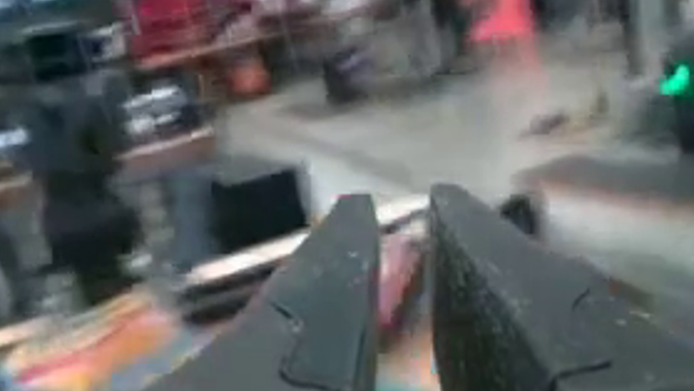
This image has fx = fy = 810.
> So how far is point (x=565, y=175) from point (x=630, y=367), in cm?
346.0 centimeters.
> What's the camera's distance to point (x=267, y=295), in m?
0.078 meters.
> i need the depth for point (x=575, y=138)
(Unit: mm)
3730 millimeters.
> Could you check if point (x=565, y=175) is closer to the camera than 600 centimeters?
Yes.
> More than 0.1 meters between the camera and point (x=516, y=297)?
No.
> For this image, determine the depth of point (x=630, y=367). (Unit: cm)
6.5 centimeters.
